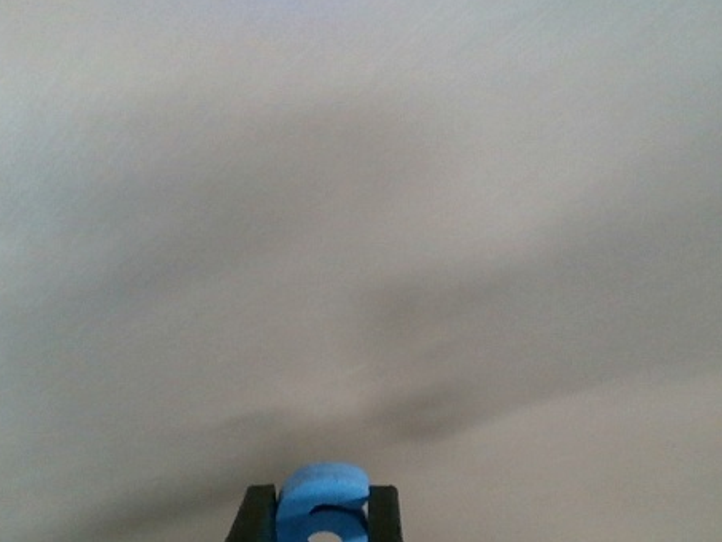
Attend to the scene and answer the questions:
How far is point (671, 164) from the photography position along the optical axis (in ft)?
0.598

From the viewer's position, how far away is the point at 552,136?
180 mm

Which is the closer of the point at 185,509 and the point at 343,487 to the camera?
the point at 343,487

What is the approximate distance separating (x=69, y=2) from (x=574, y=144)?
0.146 meters

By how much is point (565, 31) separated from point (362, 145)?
64 mm

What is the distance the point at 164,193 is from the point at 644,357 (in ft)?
0.530

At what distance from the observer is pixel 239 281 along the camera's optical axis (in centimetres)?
19.3

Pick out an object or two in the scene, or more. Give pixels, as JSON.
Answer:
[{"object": "small blue letter", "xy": [324, 533]}]

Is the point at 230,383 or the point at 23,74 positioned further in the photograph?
the point at 230,383

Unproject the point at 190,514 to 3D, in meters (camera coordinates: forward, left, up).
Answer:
(0.221, 0.062, -0.088)

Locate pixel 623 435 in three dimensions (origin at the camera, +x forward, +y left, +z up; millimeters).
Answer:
(211, -91, -57)

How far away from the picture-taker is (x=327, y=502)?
146mm

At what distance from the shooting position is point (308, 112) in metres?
0.177

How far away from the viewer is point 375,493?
14.9 centimetres

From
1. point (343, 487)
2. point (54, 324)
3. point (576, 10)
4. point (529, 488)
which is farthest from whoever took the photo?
point (529, 488)

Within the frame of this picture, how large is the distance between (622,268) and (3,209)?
190mm

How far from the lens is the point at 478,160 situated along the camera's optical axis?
18.2 centimetres

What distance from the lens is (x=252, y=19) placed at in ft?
0.556
